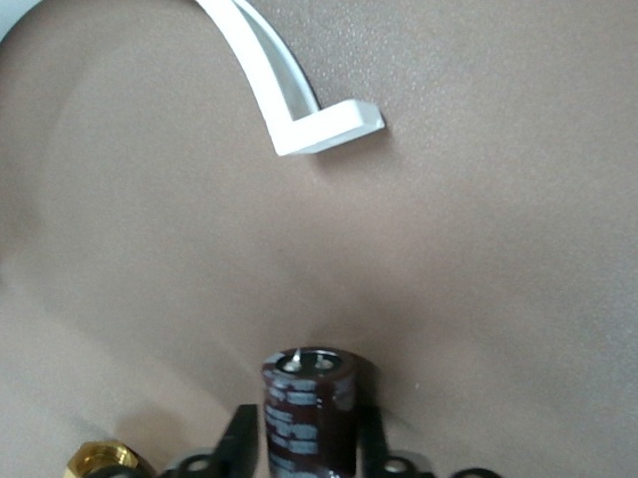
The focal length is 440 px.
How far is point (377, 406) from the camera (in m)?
0.156
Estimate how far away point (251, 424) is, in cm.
15.0
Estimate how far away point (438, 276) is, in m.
0.141
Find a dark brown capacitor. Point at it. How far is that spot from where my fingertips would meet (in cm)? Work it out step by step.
Where the fingertips would meet: at (306, 445), depth ≈ 16.4 cm
Dark brown capacitor: at (309, 381), depth ≈ 12.9 cm
Forward = object depth − fingertip depth = 12.9 − 16.4 = -3.5 cm
Right of the fingertips ≈ 0.3 cm
Down from the fingertips ≈ -3.2 cm
Straight-line distance = √(forward² + right² + down²) = √((-3.5)² + 0.3² + (-3.2)²) = 4.8 cm
